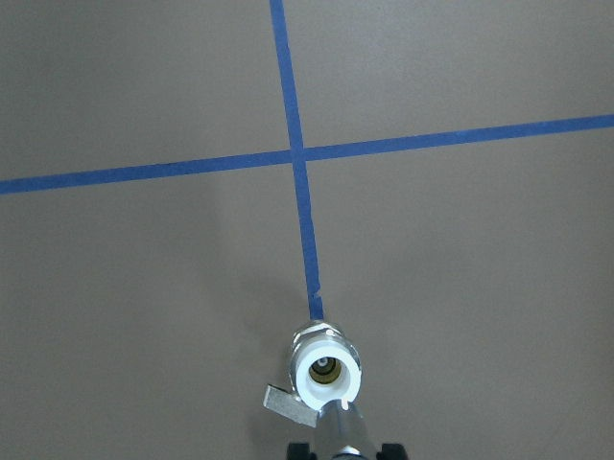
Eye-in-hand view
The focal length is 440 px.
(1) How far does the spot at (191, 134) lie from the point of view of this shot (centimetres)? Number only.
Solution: 32.6
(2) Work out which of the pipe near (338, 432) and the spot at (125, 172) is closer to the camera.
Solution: pipe near (338, 432)
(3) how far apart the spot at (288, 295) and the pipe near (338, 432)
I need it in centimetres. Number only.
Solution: 16.0
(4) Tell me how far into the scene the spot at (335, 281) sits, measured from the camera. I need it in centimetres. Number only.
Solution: 32.4
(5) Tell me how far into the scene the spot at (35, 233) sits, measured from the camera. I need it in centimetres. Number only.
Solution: 31.6
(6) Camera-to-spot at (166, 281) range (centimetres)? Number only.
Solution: 31.8
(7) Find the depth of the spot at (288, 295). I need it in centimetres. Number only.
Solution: 32.2
